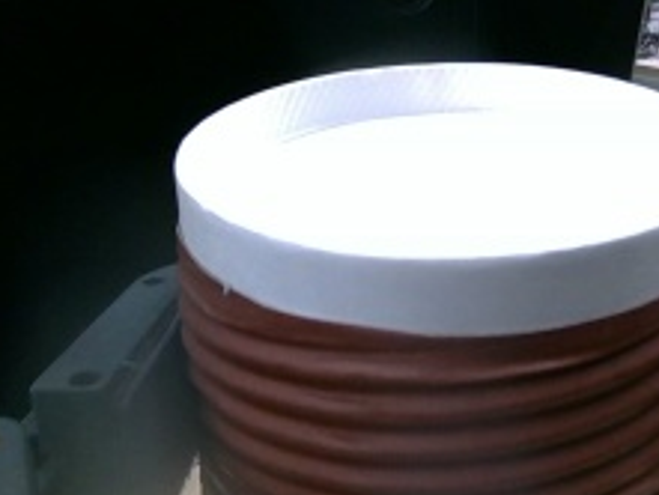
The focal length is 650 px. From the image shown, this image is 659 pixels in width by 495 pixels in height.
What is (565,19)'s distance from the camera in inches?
49.09

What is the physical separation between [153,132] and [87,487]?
1.262m

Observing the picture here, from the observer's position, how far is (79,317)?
1.357 meters

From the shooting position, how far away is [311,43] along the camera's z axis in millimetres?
1349

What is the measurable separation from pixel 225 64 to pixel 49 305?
0.585 meters

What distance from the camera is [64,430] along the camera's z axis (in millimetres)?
70

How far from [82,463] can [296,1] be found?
1.330 metres

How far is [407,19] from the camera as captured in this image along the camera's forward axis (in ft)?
4.711

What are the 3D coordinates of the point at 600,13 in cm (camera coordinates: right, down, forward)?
(51.5, -44.4, 119.4)

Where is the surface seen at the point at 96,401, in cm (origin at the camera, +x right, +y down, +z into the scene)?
(-2.4, 1.6, 6.9)

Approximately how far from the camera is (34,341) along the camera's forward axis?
1334 millimetres

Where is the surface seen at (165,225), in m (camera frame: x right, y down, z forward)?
(-0.332, -0.045, 1.360)

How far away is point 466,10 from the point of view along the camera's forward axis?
136.8 cm

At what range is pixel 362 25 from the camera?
4.537 ft

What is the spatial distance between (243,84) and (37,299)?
57.9cm

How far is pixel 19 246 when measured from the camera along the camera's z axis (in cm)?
123.8

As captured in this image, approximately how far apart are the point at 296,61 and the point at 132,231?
47.8 cm

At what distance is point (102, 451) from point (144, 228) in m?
1.317
